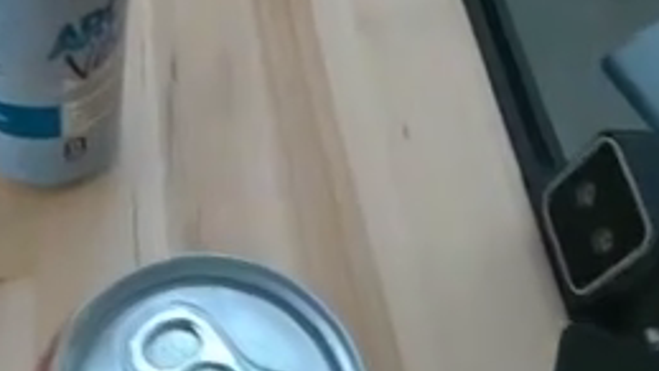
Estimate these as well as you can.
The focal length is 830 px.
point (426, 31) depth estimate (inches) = 14.9
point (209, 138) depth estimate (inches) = 12.5
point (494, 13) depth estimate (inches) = 15.5
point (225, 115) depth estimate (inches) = 12.8
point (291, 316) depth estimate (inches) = 6.0
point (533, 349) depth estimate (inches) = 11.9
